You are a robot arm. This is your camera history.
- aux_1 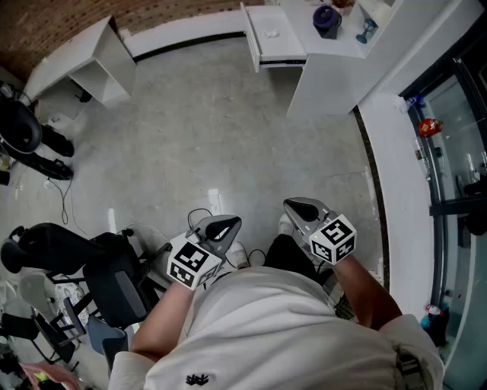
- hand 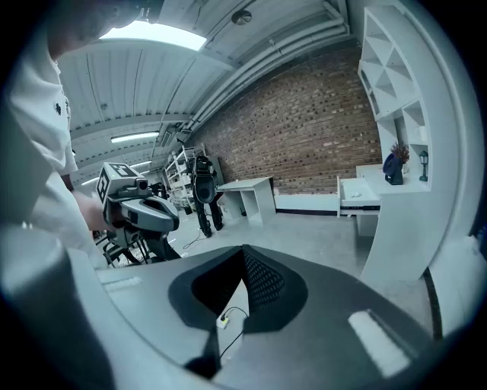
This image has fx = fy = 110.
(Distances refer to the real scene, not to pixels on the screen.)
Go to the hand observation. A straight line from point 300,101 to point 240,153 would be 1.51 meters long.
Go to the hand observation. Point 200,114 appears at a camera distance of 2.42 meters.
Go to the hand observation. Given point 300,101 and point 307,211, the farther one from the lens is point 307,211.
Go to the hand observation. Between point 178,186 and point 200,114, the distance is 2.96 meters.
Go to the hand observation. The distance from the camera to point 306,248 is 1.17 meters.
